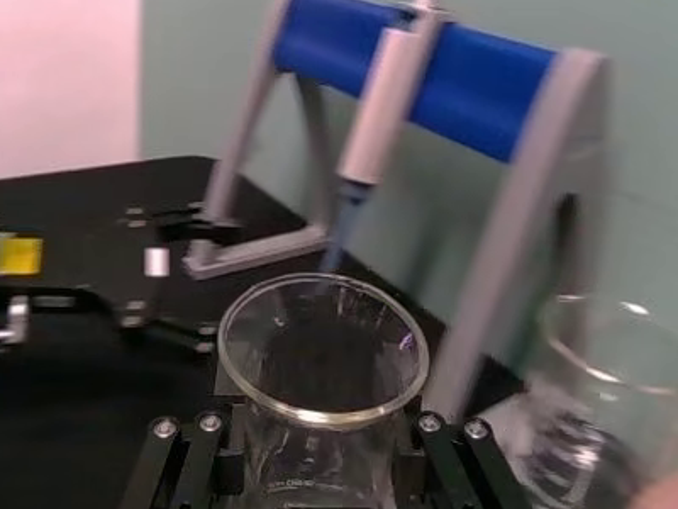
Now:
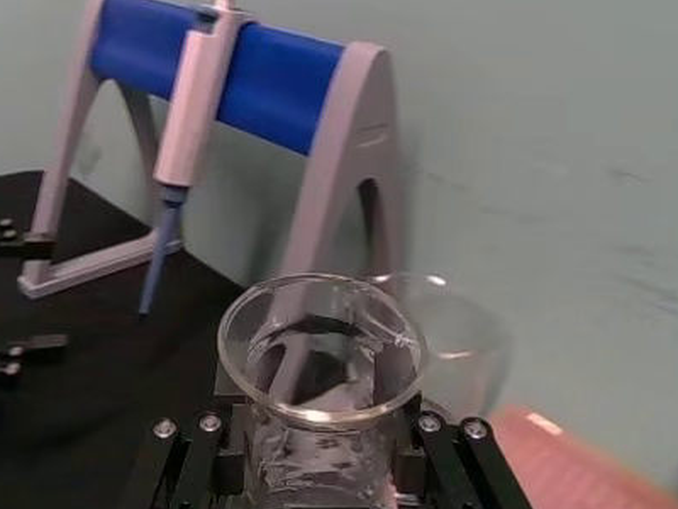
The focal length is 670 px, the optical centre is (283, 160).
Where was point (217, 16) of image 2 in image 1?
[419, 14]
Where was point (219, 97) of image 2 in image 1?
[415, 97]
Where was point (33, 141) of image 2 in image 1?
[197, 128]
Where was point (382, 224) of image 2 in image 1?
[576, 242]
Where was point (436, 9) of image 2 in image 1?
[655, 17]
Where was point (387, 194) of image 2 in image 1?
[587, 211]
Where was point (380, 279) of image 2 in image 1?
[567, 298]
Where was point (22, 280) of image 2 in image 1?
[188, 261]
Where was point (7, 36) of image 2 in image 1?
[178, 26]
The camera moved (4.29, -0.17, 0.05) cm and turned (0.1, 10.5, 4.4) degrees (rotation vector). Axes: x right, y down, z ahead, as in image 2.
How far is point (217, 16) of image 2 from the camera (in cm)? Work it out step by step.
Match in image 1: (419, 14)
Lens distortion: small
Without the rotation = (419, 14) rotated by (-0.1, -10.5, -4.4) degrees = (283, 13)
Parallax in x = 283 - 217 = 66 px
Pixels from centre = 283 - 283 = 0 px
Depth = (focal length * move right - pixels from centre * move ahead) / parallax = (670 * 4.29 - 0 * 0.05) / 66 = (2874.3 - 0) / 66 = 2874.3 / 66 = 43.6 cm
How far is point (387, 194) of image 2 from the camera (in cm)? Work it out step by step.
Match in image 1: (587, 211)
Lens distortion: small
Without the rotation = (587, 211) rotated by (-0.1, -10.5, -4.4) degrees = (452, 191)
Parallax in x = 452 - 387 = 65 px
Pixels from centre = 452 - 283 = 169 px
Depth = (focal length * move right - pixels from centre * move ahead) / parallax = (670 * 4.29 - 169 * 0.05) / 65 = (2874.3 - 8.45) / 65 = 2865.85 / 65 = 44.1 cm
